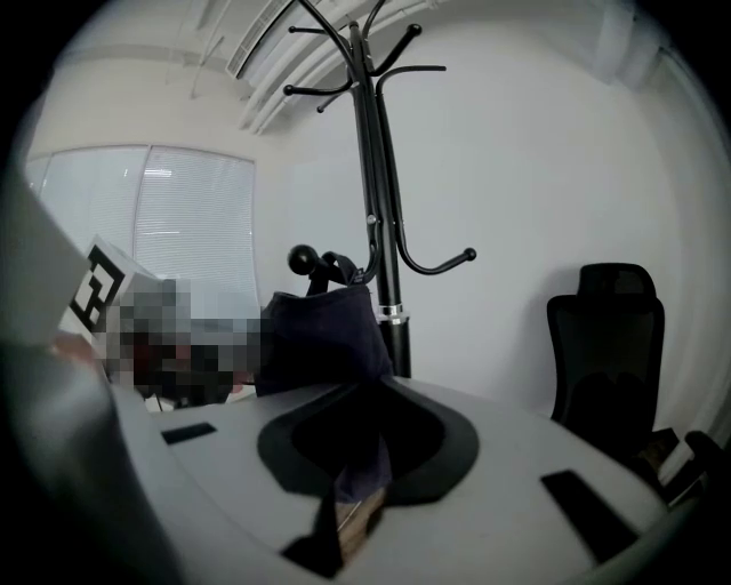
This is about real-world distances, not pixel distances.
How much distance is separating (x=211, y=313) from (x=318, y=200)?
1.36m

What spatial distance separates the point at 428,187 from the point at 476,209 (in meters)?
0.25

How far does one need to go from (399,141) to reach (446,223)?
55.5 cm

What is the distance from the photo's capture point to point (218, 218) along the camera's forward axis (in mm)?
1226

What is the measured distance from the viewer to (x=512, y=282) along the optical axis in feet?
1.95

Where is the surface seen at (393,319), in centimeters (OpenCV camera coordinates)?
(3.2, 3.8, 22.1)

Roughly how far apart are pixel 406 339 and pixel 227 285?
174.5 cm

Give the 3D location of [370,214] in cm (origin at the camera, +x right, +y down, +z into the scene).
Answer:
(0.2, -9.3, 20.0)

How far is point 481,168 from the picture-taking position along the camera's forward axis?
58.5cm

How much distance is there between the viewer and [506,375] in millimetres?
630

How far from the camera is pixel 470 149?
0.59m

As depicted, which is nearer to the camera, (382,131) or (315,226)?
(382,131)

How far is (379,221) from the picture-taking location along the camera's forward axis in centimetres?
20.0

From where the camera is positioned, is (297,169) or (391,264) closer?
(391,264)

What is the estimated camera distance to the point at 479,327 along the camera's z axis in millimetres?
697

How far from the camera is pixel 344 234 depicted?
3.610 ft

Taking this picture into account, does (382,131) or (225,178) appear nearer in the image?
(382,131)
